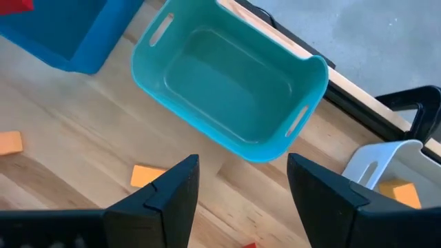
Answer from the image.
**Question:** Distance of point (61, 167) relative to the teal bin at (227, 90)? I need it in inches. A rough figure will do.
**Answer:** roughly 11 inches

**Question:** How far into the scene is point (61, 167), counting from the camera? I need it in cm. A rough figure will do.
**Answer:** It's roughly 33 centimetres from the lens.

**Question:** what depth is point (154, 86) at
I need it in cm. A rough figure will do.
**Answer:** Looks like 31 centimetres.

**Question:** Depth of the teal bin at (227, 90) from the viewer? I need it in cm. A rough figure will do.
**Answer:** Roughly 33 centimetres from the viewpoint.

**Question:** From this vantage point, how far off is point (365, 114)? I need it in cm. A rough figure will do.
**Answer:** 31 centimetres from the camera.

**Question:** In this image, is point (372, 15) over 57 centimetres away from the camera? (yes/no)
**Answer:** Yes

